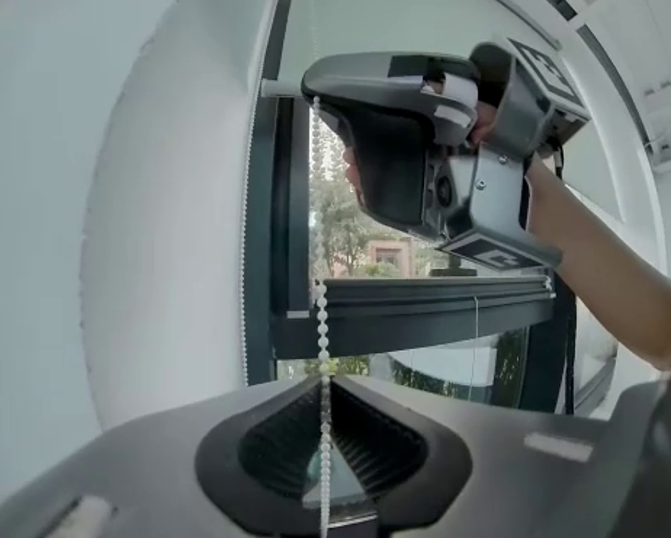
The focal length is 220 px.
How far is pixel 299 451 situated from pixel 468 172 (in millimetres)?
155

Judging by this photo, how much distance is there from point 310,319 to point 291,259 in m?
0.09

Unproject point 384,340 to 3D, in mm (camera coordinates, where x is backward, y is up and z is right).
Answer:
(-347, -118, 81)

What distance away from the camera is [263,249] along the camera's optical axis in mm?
261

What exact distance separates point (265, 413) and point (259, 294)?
20.5 cm

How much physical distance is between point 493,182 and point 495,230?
0.083 ft

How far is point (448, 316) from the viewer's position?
14.96 inches

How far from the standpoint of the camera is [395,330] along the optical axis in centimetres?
35.2

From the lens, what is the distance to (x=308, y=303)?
1.019 feet

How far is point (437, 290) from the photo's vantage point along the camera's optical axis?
1.222ft

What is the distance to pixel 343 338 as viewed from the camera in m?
0.33

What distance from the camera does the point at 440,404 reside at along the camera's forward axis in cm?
6.9

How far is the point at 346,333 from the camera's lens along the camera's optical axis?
330 millimetres

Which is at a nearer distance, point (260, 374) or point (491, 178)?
point (491, 178)

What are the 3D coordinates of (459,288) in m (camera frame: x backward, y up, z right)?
(-0.387, -0.036, 0.235)

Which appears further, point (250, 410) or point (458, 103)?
point (458, 103)

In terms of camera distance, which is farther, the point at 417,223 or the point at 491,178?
the point at 417,223
